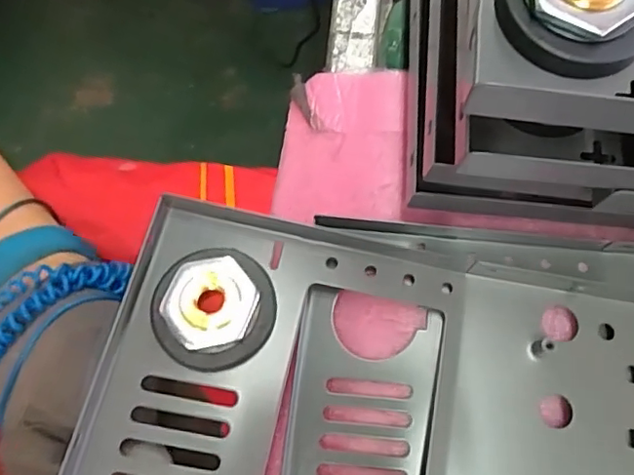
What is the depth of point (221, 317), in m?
0.170
